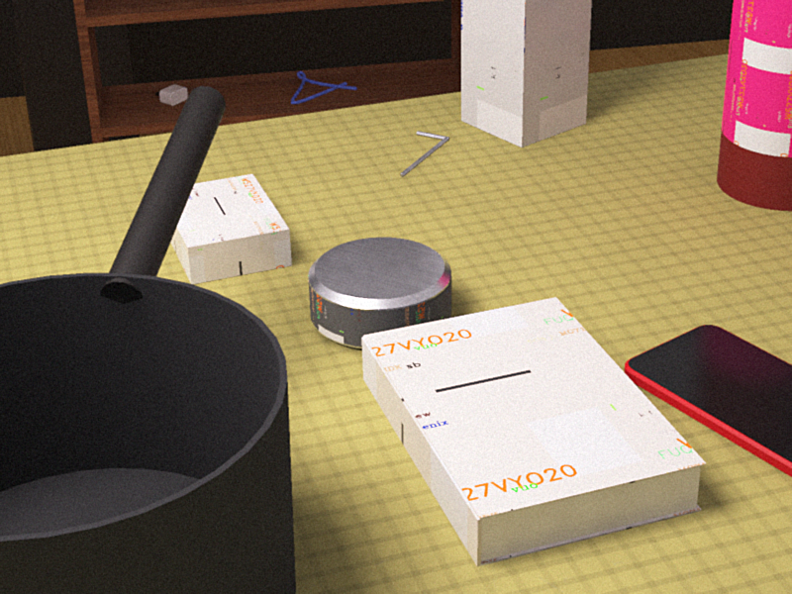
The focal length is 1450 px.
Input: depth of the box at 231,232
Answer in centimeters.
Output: 91.9
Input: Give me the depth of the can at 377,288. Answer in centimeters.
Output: 83.8
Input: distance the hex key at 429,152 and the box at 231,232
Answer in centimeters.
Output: 21.6
